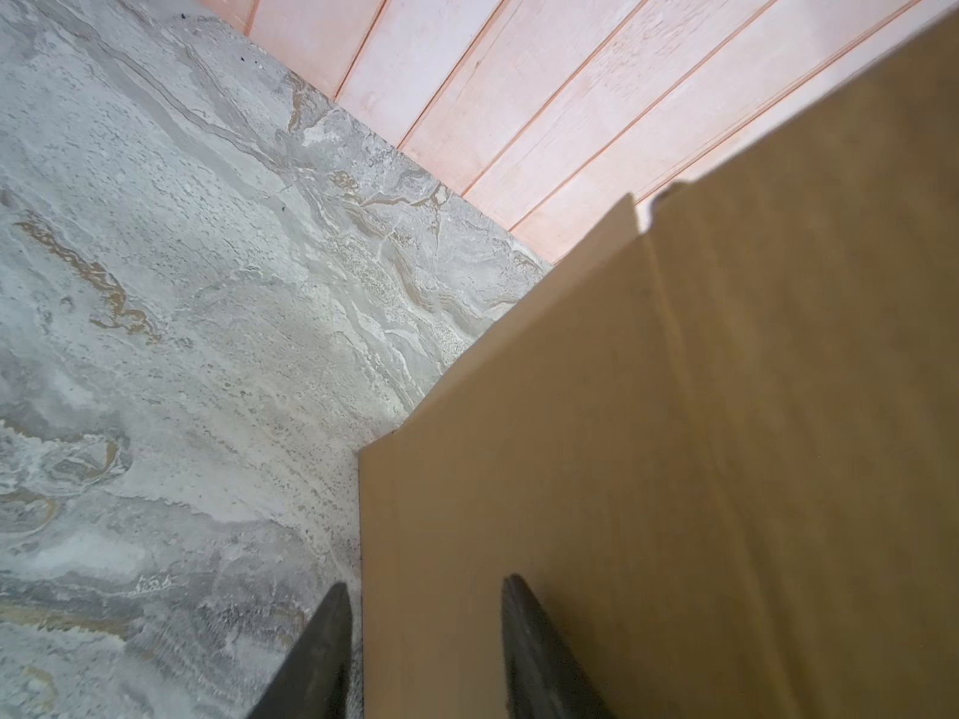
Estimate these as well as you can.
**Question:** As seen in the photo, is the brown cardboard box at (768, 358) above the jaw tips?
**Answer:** Yes.

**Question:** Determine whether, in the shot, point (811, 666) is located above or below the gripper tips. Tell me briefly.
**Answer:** Point (811, 666) appears below the gripper tips in the shot.

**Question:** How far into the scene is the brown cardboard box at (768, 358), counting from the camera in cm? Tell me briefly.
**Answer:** About 6.3 cm from the camera.

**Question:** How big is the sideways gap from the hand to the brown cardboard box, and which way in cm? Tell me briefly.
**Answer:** 5.4 cm right or so.

